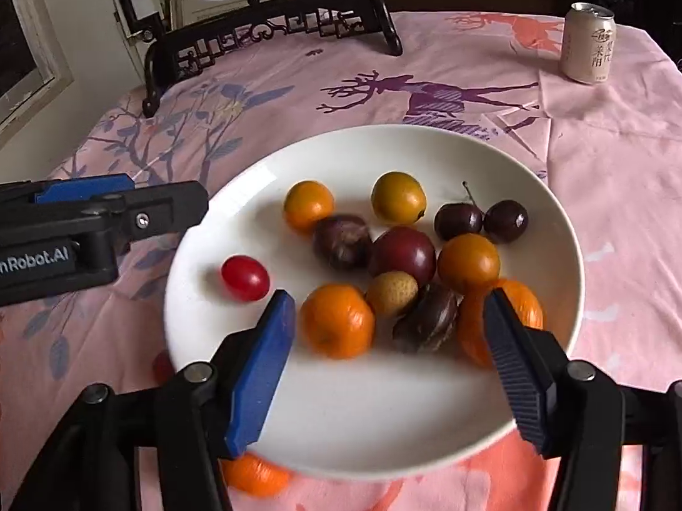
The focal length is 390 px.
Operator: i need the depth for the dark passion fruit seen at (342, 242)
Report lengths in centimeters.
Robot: Around 23.8 cm
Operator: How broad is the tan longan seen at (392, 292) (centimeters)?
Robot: Around 2.6 cm
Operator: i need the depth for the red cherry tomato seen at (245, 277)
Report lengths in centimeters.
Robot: Around 21.8 cm
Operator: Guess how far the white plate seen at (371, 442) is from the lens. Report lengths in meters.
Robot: Around 0.161 m
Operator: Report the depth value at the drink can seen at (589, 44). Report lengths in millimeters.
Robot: Around 371 mm
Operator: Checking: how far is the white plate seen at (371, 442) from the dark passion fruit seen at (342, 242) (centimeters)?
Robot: Around 12.2 cm
